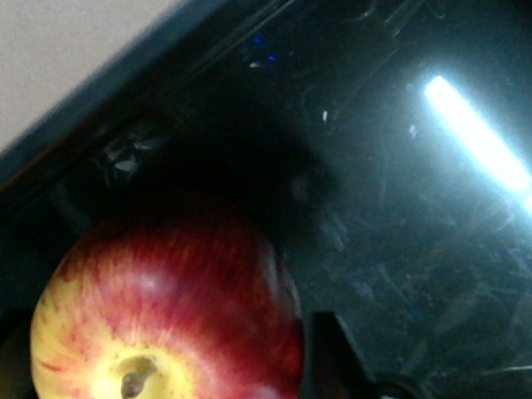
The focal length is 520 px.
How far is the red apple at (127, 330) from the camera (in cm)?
12.9
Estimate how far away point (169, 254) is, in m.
0.12
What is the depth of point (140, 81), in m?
0.17
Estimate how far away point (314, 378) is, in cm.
14.8
